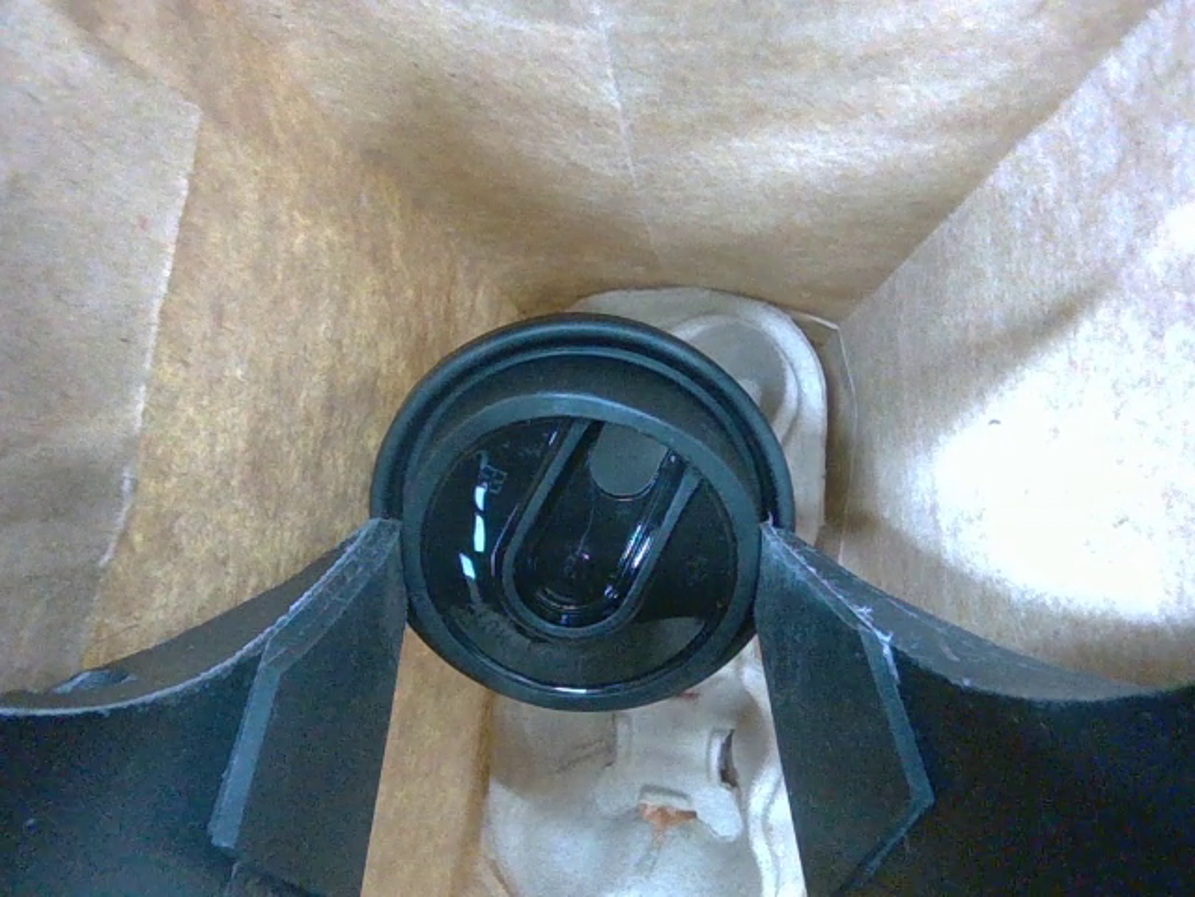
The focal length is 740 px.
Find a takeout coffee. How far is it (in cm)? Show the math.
Position in the image: (583, 511)
Opposite edges: (523, 323), (652, 702)
Span in pixels = √((652 − 523)² + (702 − 323)²) = 400 px
True span ≈ 7.9 cm
Distance from the camera = focal length × true span / span in pixels = 740 × 7.9 / 400 = 14.6 cm
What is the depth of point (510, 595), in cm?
14.4
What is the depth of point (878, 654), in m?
0.084
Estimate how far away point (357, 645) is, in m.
0.109
